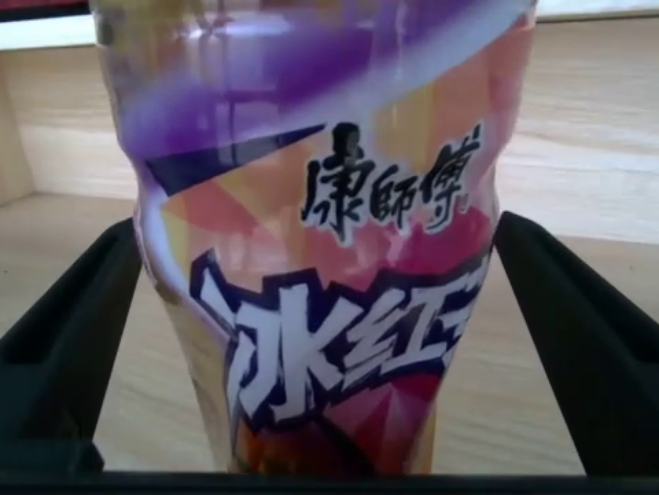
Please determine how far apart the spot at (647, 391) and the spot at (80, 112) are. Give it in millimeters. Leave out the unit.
523
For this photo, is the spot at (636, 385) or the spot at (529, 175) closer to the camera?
spot at (636, 385)
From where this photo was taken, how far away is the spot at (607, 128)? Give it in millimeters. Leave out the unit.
358
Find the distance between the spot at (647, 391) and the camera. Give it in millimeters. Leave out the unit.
74
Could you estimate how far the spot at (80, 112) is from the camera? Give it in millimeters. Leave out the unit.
456
